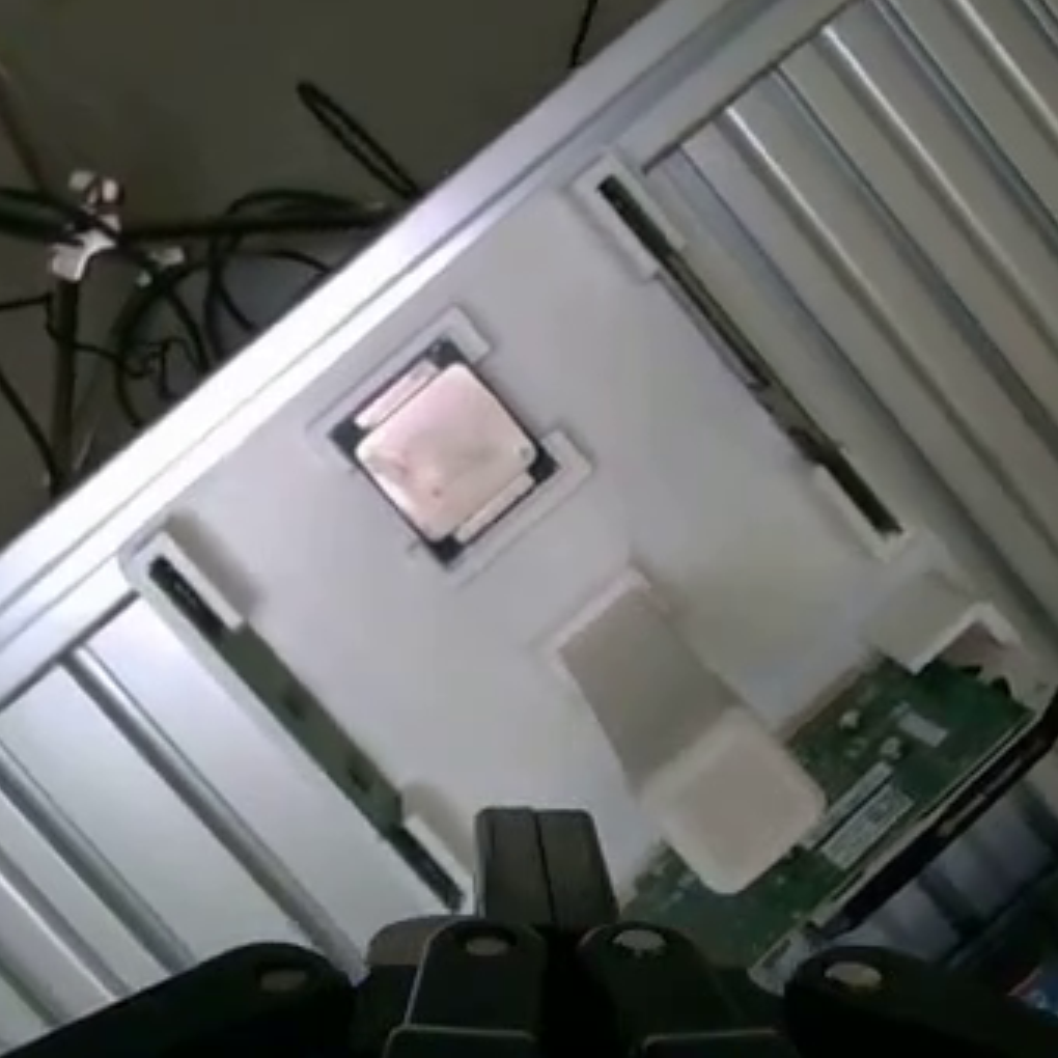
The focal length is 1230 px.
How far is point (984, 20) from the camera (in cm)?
38.5
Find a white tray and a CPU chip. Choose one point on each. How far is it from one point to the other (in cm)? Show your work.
White tray: pixel (686, 393), depth ≈ 37.6 cm
CPU chip: pixel (449, 452), depth ≈ 35.8 cm
Gap across the image ≈ 7.4 cm
Depth gap = 37.6 - 35.8 = 1.8 cm
Distance = √(gap across the image² + depth gap²) = √(7.4² + 1.8²) = 7.6 cm
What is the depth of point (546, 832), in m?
0.141
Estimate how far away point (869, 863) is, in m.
0.308
